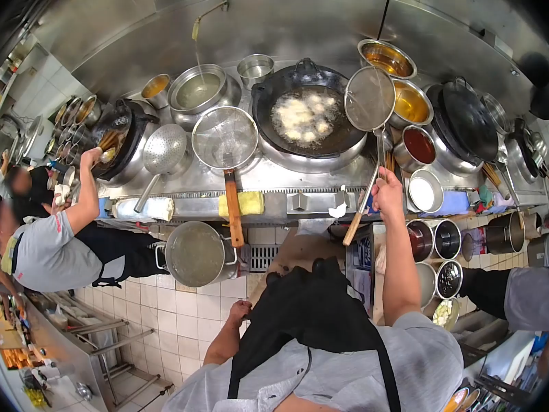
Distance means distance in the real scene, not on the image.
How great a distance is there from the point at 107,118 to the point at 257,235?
1289mm

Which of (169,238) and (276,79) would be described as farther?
(169,238)

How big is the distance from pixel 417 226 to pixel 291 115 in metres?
0.640

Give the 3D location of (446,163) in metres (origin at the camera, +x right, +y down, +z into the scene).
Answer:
(0.826, -0.202, 0.749)

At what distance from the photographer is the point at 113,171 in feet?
2.765

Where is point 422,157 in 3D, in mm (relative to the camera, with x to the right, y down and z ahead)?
(566, -182, 644)

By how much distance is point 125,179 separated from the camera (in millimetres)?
938

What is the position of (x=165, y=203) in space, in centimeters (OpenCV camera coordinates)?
(-43.0, -0.8, 75.6)

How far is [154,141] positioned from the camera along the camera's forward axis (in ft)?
2.882

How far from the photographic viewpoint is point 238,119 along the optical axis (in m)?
0.848

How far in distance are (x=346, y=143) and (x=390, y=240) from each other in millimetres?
442

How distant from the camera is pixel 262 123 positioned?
2.478ft

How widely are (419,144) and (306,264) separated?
1.023m

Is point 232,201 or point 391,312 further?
point 232,201

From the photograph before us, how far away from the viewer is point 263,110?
0.749m

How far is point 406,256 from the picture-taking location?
0.395m

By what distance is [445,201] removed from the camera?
700 millimetres

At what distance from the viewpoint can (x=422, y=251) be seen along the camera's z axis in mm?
656

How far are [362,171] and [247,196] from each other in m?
0.488

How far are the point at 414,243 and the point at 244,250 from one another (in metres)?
1.091

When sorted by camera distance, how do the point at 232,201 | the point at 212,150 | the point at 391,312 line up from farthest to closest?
1. the point at 212,150
2. the point at 232,201
3. the point at 391,312

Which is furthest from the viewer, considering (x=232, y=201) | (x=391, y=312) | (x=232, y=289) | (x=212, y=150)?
(x=232, y=289)

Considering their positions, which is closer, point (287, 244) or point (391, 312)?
point (391, 312)
